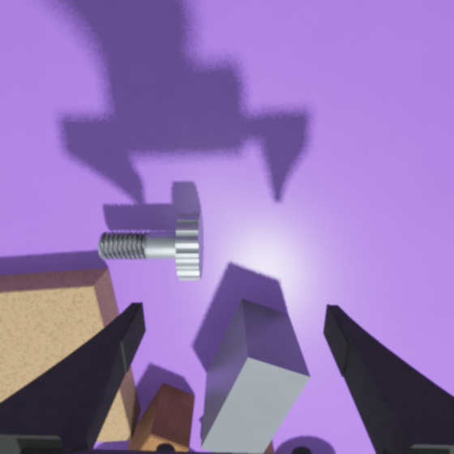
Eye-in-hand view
Operator: The gripper needs to line up with the bolt; what side-to-side move does that take, in mm? Roughly is fine. Answer in a sentence.
Robot: The left/right displacement of the bolt relative to the tool tip is 48 mm to the left.
Operator: What's the sideways correction so the jaws line up with the block @ (165, 421), in mm? Roughly is fine. Answer in a sentence.
Robot: The left-right offset of the block @ (165, 421) with respect to the end effector is 55 mm to the left.
Operator: Which one, up or down in the camera frame, makes the tool point straight at the block @ (252, 381)? Answer in a sentence.
Robot: In the camera picture, the jaws need to travel toward the block @ (252, 381) by going down.
Operator: Distance from the jaw tips to the bolt along the approach axis, in mm? Roughly is fine. Answer in a sentence.
Robot: Counting only the direction the gripper points, the bolt is ahead of the jaw tips by 50 mm.
Operator: Horizontally speaking, is the box @ (57, 328) right of the tool tip?
Robot: no
